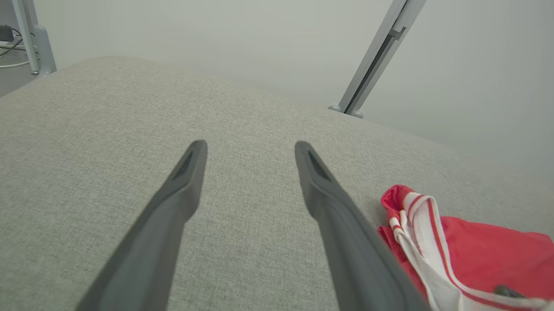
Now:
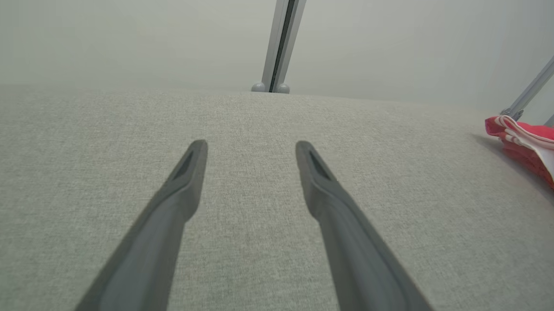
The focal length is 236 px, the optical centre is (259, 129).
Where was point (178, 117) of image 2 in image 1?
[286, 117]
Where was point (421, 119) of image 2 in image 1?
[491, 174]
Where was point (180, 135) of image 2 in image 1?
[289, 130]
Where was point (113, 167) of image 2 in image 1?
[249, 139]
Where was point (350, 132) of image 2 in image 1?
[422, 165]
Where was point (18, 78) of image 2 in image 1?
[152, 57]
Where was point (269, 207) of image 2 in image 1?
[353, 196]
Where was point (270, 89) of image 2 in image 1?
[345, 112]
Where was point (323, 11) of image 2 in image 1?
[414, 55]
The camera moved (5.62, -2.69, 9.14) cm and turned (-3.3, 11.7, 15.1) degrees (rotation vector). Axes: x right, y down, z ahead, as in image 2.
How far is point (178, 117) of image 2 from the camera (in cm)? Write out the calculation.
In image 1: (286, 117)
Lens distortion: small
Corrected for the turn = (286, 117) rotated by (3.3, -11.7, -15.1) degrees = (232, 103)
Parallax in x = 232 - 178 = 54 px
Pixels from centre = 232 - 259 = -27 px
Depth = (focal length · move right - pixels from centre · move ahead) / parallax = (236 · 5.62 - (-27) · 9.14) / 54 = (1326.32 - (-246.78)) / 54 = 1573.1 / 54 = 29.1 cm
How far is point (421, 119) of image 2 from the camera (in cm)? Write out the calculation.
In image 1: (491, 174)
Lens distortion: too large to triangulate
Estimated depth ≈ 37.1 cm
